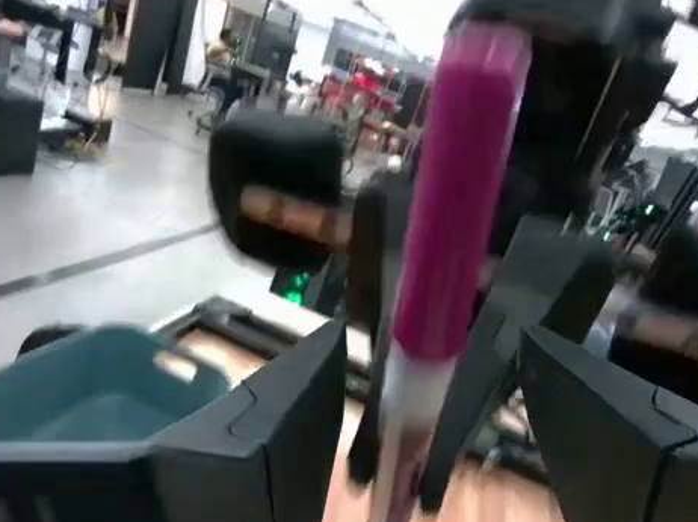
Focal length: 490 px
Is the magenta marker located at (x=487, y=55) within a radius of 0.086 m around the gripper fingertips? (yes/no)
yes

